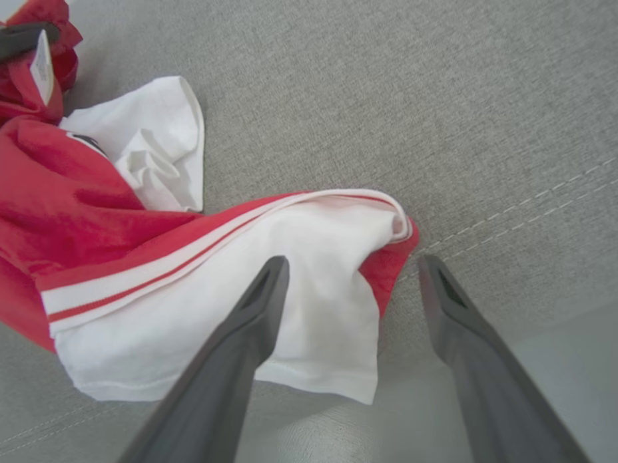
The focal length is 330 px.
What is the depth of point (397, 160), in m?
0.135
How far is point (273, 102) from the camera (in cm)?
15.5
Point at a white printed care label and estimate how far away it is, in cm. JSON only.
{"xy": [40, 67], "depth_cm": 17.2}
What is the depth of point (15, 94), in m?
0.176
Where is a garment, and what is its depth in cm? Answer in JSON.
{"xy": [114, 278], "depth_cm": 12.4}
